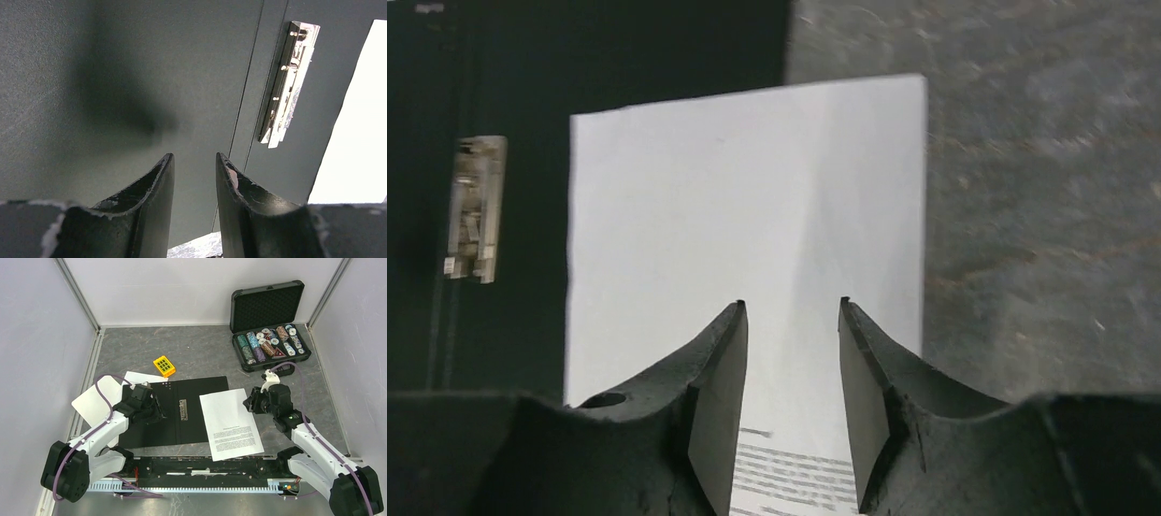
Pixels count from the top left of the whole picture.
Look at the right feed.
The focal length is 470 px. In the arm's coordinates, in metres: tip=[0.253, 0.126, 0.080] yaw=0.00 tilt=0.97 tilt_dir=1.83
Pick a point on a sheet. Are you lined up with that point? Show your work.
Sheet: pixel (775, 193)
Going straight down, the gripper lands at: (851, 299)
Offset right in the image ≈ -0.039 m
Offset up in the image ≈ 0.053 m
Image right, in the arm's axes = (cos(yaw), sin(yaw)) = (cos(0.00), sin(0.00)) = (1.000, 0.000)
Image up, in the arm's axes = (-sin(yaw), cos(yaw)) = (0.000, 1.000)
Move = offset right * image right + offset up * image up = -0.039 * (1.000, 0.000) + 0.053 * (0.000, 1.000) = (-0.039, 0.053) m
Goal = tip + move = (0.253, 0.126) + (-0.039, 0.053) = (0.214, 0.179) m
Length of the move = sqrt((-0.039)^2 + 0.053^2) = 0.066 m
Lined up (within 0.02 m)? 0.066 >= 0.02, so no
